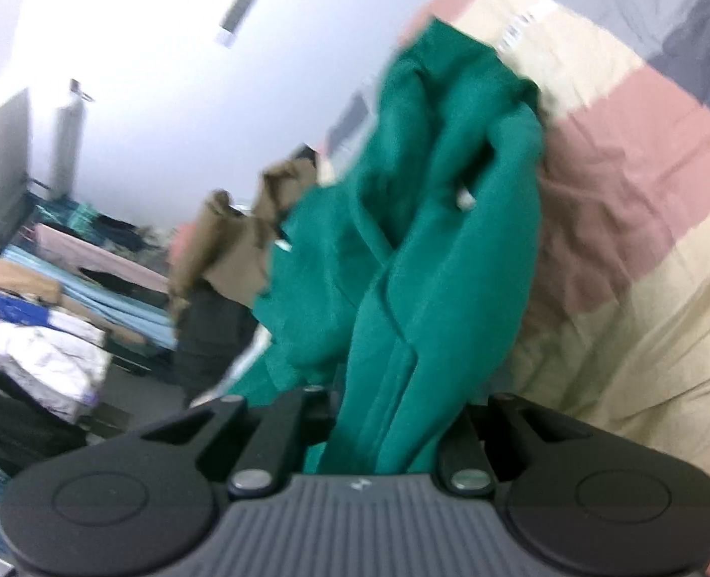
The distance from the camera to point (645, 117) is 20.2 centimeters.
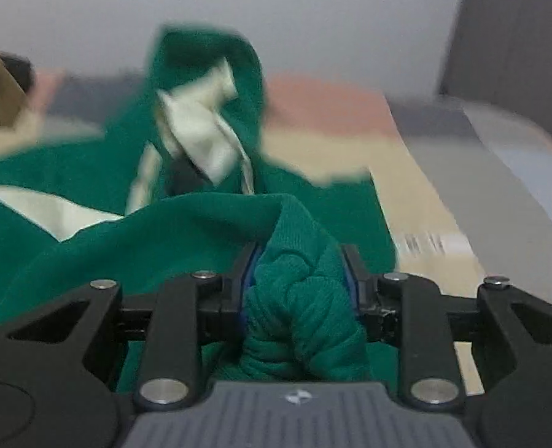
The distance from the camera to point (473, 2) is 156.4 centimeters.
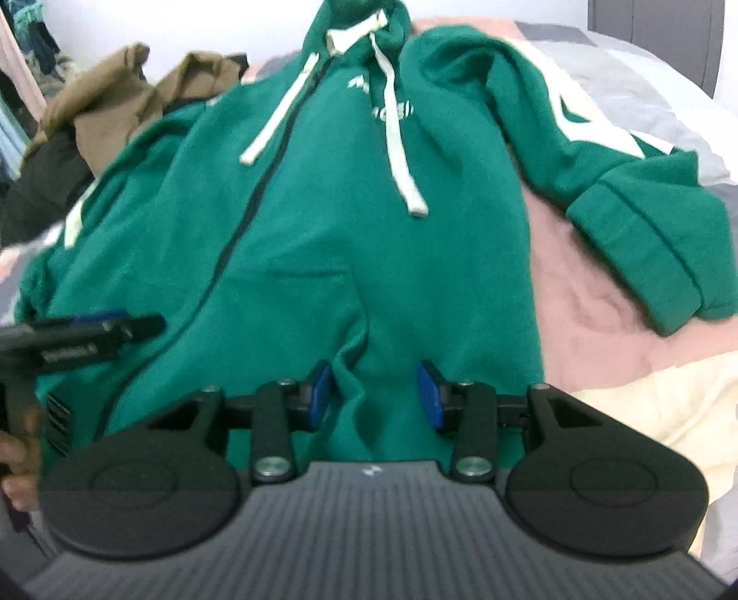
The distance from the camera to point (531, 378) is 12.6 centimeters.
